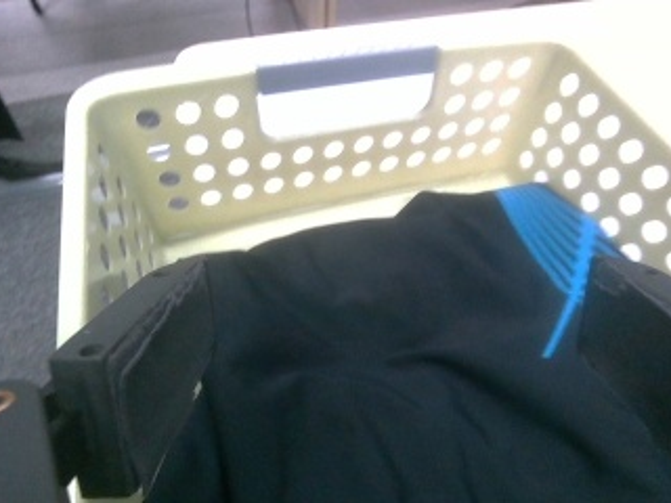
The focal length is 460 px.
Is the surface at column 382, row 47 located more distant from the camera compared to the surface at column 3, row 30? no
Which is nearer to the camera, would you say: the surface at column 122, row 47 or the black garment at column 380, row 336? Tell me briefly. Pretty sure it's the black garment at column 380, row 336.
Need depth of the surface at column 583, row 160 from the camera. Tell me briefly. I'd say 20.2 centimeters.
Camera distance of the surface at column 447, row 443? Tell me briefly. Maybe 14.5 centimeters.
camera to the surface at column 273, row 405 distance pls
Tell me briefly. 14.3 centimeters, roughly.
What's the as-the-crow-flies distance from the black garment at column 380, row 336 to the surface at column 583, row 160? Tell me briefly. Around 12.4 centimeters.
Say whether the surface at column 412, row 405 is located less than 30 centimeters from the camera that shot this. yes
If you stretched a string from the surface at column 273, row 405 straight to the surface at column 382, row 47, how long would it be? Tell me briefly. Approximately 14.4 centimeters.
